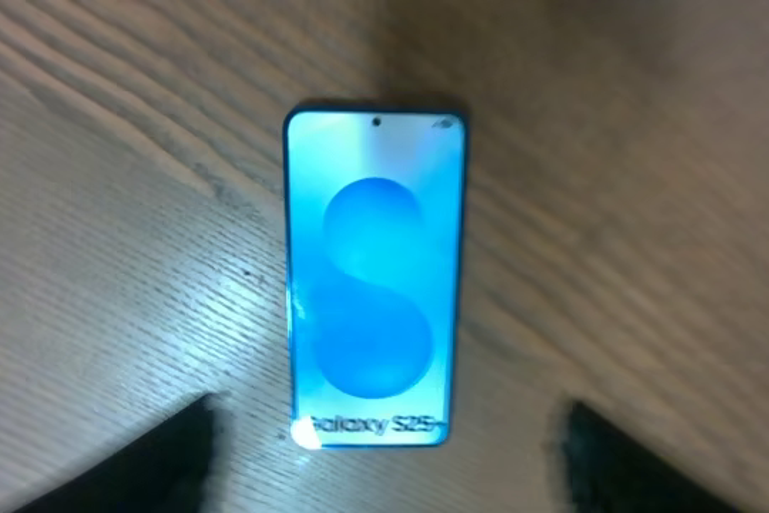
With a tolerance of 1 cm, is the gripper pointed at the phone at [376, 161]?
No

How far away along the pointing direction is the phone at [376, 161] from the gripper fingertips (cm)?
11.9 cm

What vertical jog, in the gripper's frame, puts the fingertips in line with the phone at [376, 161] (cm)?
Up: 2.3 cm

